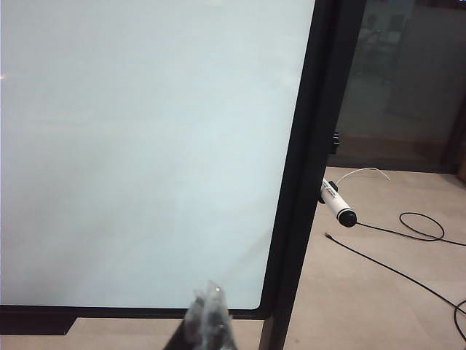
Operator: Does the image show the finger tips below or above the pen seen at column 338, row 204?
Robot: below
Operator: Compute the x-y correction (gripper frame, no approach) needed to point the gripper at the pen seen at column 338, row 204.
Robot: right: 9.4 centimetres; down: 9.3 centimetres
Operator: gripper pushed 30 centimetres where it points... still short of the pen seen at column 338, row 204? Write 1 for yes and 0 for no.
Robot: 0
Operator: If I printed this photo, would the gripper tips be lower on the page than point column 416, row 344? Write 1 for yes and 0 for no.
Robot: 0
